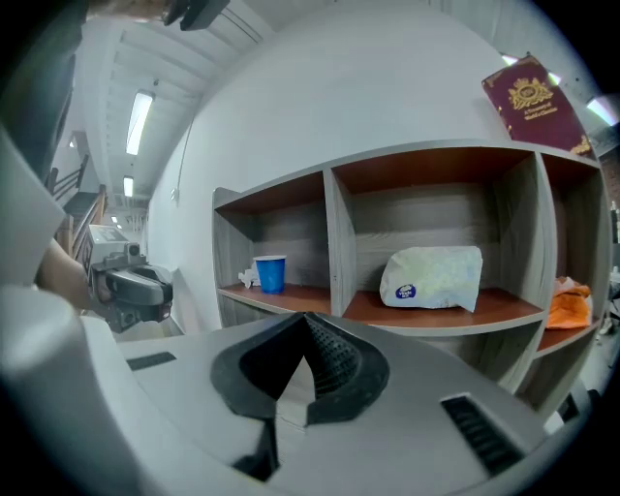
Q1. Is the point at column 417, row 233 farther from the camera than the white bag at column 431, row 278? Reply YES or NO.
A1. YES

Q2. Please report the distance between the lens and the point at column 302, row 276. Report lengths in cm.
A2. approximately 37.4 cm

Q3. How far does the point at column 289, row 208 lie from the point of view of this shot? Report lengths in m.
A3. approximately 0.390 m

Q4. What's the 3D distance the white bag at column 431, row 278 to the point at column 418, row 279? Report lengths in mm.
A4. approximately 17 mm

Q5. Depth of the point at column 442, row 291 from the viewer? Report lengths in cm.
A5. approximately 14.0 cm

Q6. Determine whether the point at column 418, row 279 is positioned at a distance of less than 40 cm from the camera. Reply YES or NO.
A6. YES

